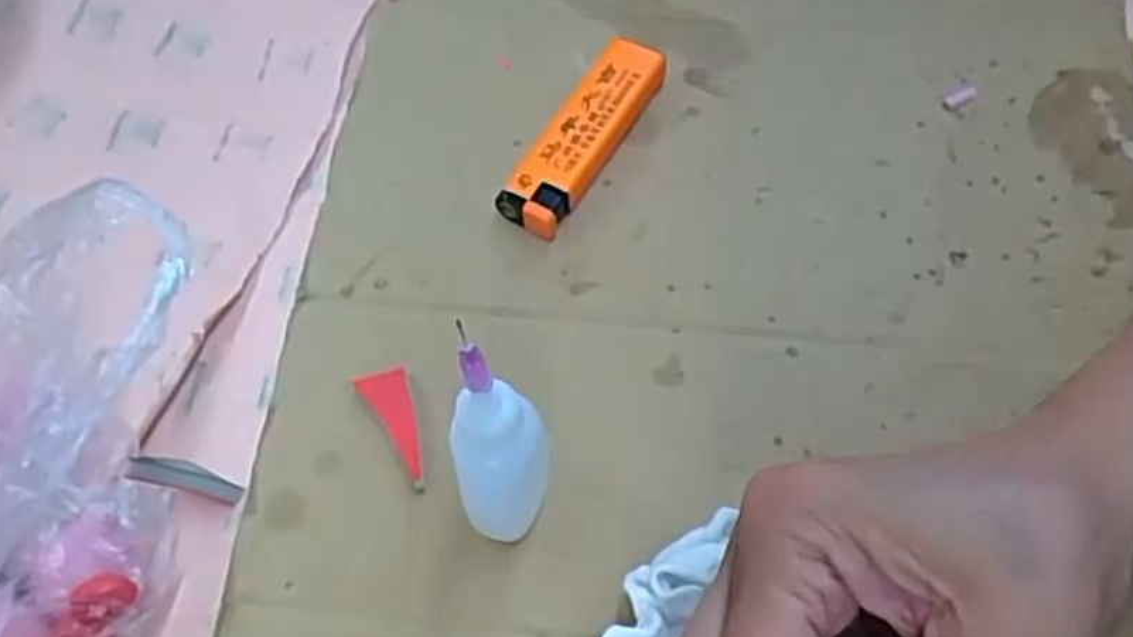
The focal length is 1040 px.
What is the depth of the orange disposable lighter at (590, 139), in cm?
35.9
